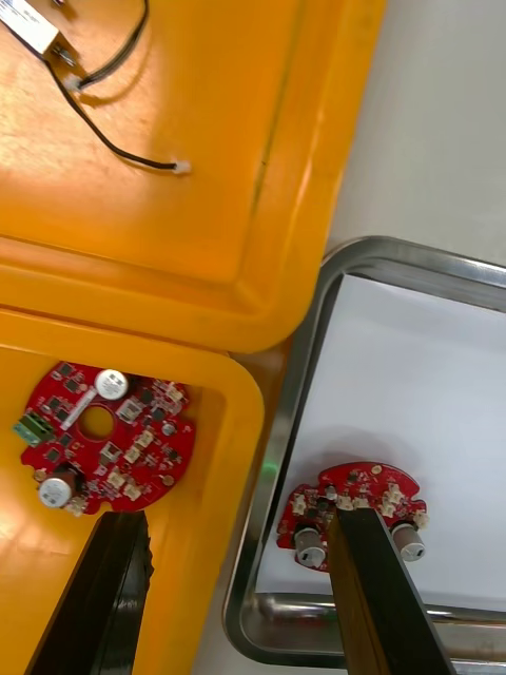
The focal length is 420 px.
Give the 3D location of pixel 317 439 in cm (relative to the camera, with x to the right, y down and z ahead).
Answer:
(4.6, 6.8, 25.2)

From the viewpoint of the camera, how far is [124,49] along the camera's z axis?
0.641 feet

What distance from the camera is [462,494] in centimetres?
27.6

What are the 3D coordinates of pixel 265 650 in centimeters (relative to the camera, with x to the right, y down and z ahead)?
(1.3, 19.3, 24.5)

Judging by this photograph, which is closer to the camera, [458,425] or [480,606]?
[458,425]

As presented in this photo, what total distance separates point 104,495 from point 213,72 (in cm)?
22.6

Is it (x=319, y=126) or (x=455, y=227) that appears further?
(x=455, y=227)

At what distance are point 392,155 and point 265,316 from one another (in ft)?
0.436

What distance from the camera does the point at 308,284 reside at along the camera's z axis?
0.538ft

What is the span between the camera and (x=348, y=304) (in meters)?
0.238

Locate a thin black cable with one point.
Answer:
(124, 155)

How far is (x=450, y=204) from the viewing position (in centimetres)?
23.7

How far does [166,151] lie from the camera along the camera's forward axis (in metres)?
0.207

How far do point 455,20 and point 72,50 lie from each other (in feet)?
0.650

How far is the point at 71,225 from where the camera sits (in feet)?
0.679

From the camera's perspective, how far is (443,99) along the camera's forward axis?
8.85 inches

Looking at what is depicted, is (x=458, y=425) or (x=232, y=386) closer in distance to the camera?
(x=232, y=386)

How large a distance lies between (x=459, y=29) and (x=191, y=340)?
0.725 feet
